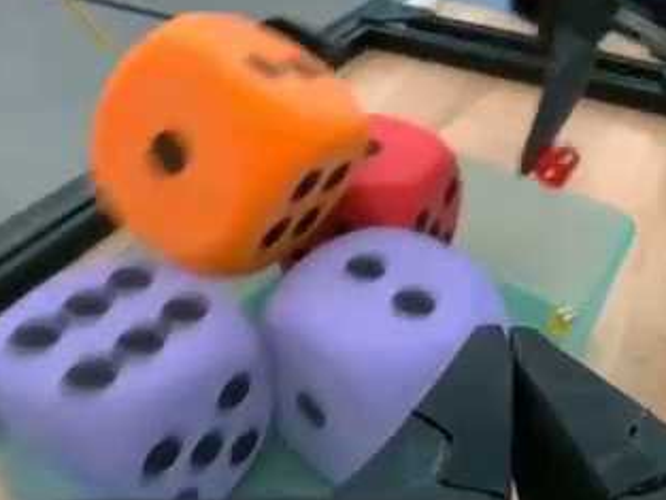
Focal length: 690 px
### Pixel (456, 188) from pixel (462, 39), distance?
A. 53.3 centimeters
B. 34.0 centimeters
B

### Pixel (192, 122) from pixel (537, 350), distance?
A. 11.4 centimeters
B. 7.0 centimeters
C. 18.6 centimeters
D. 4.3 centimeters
C

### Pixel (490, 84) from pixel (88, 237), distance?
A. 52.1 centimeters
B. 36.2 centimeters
B

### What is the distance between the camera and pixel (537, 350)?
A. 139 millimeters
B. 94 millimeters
B

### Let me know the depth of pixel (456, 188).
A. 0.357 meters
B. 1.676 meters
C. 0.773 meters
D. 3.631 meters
A

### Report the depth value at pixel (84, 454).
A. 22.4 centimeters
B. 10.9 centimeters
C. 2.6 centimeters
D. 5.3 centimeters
A

